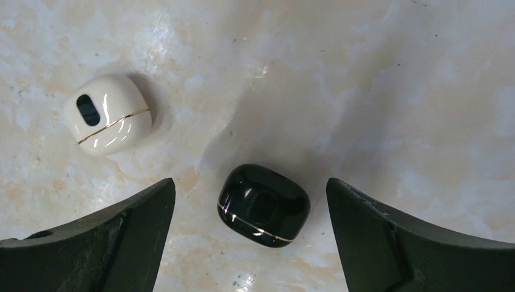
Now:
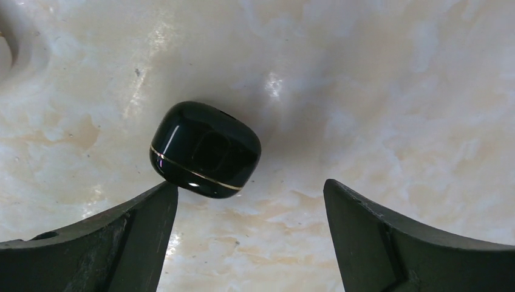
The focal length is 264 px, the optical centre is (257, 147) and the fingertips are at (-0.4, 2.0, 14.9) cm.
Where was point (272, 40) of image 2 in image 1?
[343, 108]
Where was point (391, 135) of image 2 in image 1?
[477, 200]
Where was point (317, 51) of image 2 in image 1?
[387, 116]
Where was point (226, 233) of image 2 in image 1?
[295, 281]
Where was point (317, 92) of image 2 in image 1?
[386, 153]
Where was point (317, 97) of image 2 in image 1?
[386, 157]
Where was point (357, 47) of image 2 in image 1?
[429, 112]
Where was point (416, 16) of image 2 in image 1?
[497, 81]
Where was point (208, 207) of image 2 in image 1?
[279, 252]
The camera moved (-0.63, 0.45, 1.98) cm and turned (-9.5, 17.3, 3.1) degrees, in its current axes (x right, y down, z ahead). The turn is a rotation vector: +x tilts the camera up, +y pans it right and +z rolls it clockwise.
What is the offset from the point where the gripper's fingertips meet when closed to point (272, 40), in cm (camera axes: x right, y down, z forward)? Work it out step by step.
In image 1: (343, 108)
Lens distortion: small
Without the rotation = (343, 108) rotated by (9.5, -17.3, -3.1) degrees = (259, 62)
Disparity in y = 62 − 40 = 22 px
Pixels from centre = 62 − 147 = -85 px
Depth = (focal length × move down − pixels from centre × move ahead) ÷ disparity = (264 × 0.45 − (-85) × 1.98) ÷ 22 = (118.8 − (-168.3)) ÷ 22 = 287.1 ÷ 22 = 13.1 cm
Right of the camera = (x − centre x) × depth ÷ focal length = (272 − 257) × 13.1 ÷ 264 = 0.7 cm
Down from the camera = (y − centre y) × depth ÷ focal length = (40 − 147) × 13.1 ÷ 264 = -5.3 cm
Offset = (right, down, depth) − fingertips = (0.7, -5.3, 13.1) − (-0.4, 2.0, 14.9) = (1.1, -7.3, -1.8) cm
Between the fingers? no
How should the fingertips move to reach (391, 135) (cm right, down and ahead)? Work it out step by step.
In image 1: (477, 200)
Lens distortion: small, but there's too little parallax to triangulate reliably
Depth ≈ 15.9 cm
Right of the camera = (x − centre x) × depth ÷ focal length = (391 − 257) × 15.9 ÷ 264 = 8.1 cm
Down from the camera = (y − centre y) × depth ÷ focal length = (135 − 147) × 15.9 ÷ 264 = -0.7 cm
Offset = (right, down, depth) − fingertips = (8.1, -0.7, 15.9) − (-0.4, 2.0, 14.9) = (8.5, -2.7, 1.0) cm
Between the fingers? no
